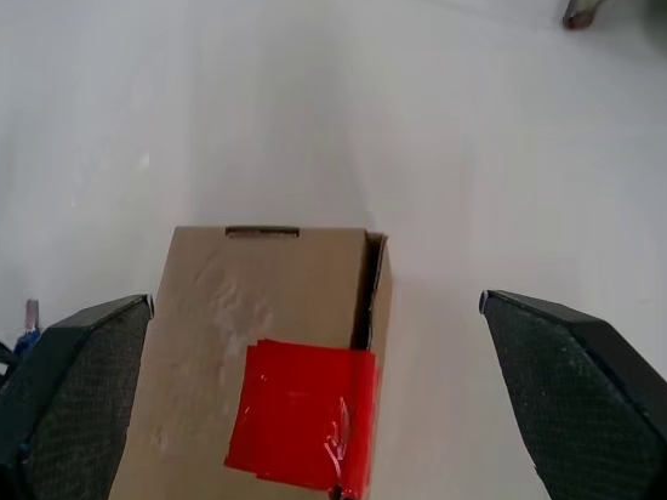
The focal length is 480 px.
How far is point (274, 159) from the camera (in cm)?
27.7
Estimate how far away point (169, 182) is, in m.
0.298
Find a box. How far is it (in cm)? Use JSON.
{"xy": [240, 287], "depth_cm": 18.6}
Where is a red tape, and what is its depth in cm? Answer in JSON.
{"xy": [306, 412], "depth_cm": 16.0}
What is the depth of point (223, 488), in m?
0.160
